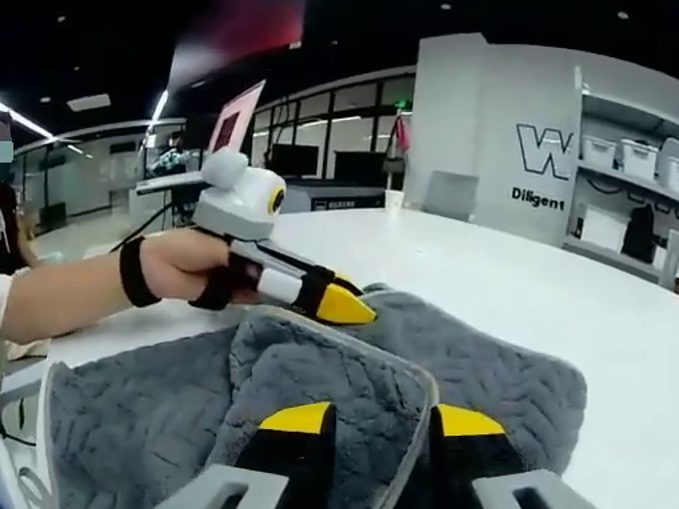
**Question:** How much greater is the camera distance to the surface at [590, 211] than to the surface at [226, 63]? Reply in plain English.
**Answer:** My estimate is 0.85 m.

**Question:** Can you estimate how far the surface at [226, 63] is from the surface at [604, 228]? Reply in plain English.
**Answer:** Roughly 2.35 m.

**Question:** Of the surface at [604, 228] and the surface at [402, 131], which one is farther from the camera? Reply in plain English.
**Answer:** The surface at [402, 131] is further.

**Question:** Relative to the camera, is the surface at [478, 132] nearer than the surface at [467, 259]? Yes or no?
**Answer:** no

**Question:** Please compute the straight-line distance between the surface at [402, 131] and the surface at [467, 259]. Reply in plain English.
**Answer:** 2.40 m

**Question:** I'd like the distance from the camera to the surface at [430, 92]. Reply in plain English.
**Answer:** About 2.42 m.

